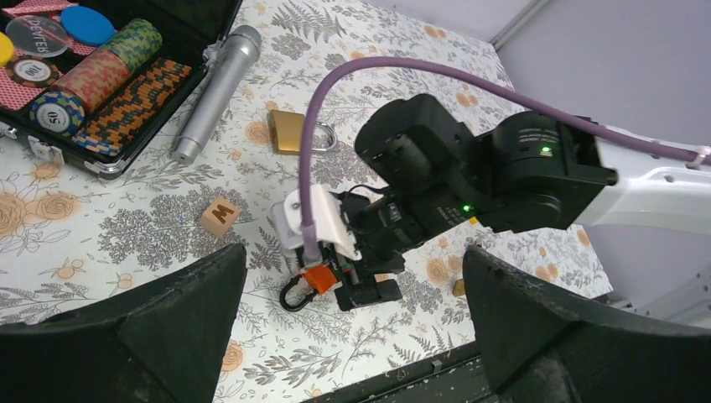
fingertip-nearest of the wooden letter block seen at [220, 215], the brass padlock seen at [288, 131]	wooden letter block
